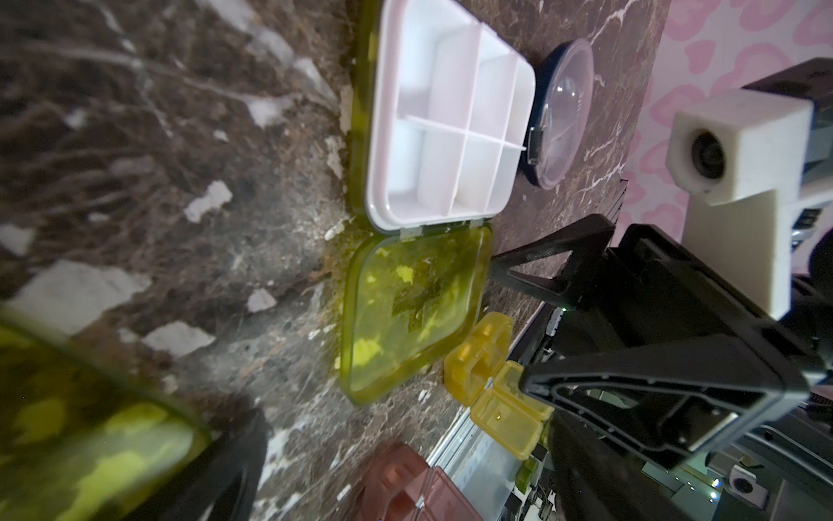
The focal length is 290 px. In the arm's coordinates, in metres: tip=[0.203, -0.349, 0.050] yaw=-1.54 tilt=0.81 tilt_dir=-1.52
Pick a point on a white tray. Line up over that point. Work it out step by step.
White tray: pixel (455, 82)
Where the gripper would land: (337, 361)
Offset right in the picture: about 0.047 m
Offset up in the picture: about 0.094 m
Picture right, in the arm's axes = (cos(yaw), sin(yaw)) = (cos(-1.54), sin(-1.54)) = (0.031, -1.000)
Picture up, in the arm's axes = (-sin(yaw), cos(yaw)) = (1.000, 0.031)
Move = offset right * picture right + offset up * picture up = 0.047 * (0.031, -1.000) + 0.094 * (1.000, 0.031) = (0.095, -0.044) m
Target = tip + move = (0.203, -0.349) + (0.095, -0.044) = (0.298, -0.393) m
Distance to move = sqrt(0.095^2 + (-0.044)^2) = 0.105 m
Lined up before moving (within 0.02 m)? 0.105 >= 0.02, so no
